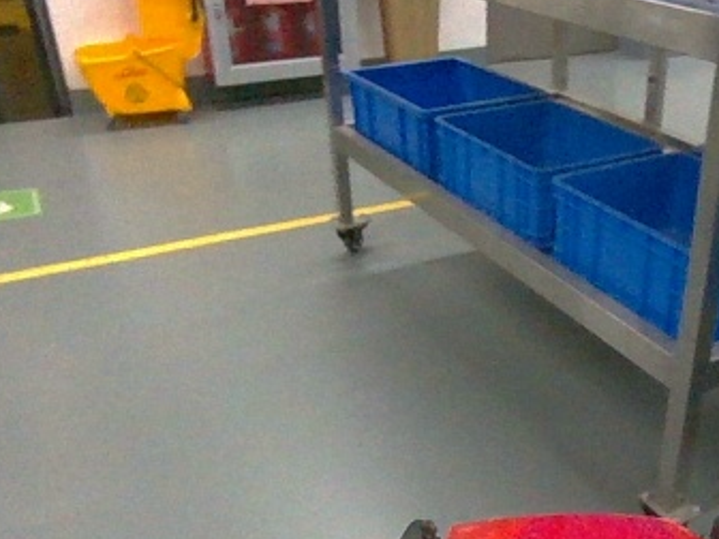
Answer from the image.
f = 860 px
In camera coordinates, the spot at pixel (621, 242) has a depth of 1.41 m.
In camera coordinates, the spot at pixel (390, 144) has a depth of 2.24 m.
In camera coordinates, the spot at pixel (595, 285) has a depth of 1.51 m.
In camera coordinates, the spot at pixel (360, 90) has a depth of 2.32 m.
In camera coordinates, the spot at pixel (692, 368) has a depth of 1.24 m.
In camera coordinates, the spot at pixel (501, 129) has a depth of 2.09 m.
